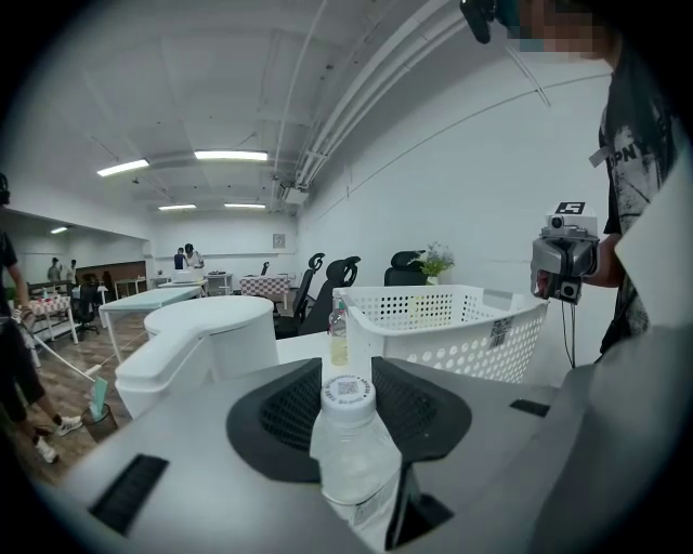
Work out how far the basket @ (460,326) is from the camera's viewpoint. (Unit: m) 0.13 m from the camera.
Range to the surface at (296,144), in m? Roughly 2.79 m from the viewpoint.
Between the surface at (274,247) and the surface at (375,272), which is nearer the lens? Going with the surface at (375,272).
